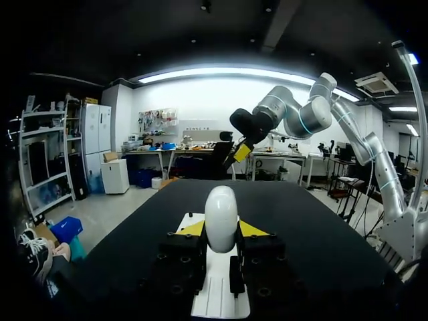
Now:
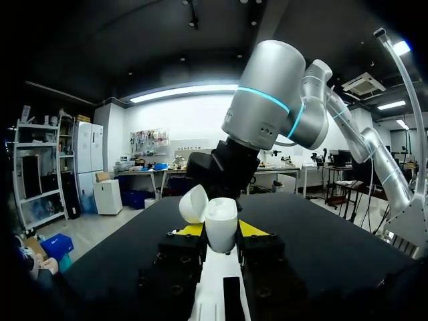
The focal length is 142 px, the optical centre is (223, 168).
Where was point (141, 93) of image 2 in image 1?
[150, 74]
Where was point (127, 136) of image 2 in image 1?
[135, 115]
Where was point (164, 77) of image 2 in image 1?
[174, 59]
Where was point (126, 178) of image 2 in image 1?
[134, 157]
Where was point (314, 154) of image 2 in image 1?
[321, 144]
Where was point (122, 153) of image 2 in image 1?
[130, 132]
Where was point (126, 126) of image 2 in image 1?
[135, 105]
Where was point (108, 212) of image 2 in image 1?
[115, 192]
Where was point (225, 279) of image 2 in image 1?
[231, 258]
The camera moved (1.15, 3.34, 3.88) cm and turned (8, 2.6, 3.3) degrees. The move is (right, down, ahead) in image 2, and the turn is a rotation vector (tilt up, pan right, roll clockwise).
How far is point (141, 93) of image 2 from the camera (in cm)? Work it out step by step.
Match in image 1: (150, 74)
Lens distortion: too large to triangulate
Depth by eye ~ 261.7 cm
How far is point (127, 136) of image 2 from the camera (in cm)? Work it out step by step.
Match in image 1: (135, 115)
Lens distortion: too large to triangulate
Depth by eye ~ 309.5 cm
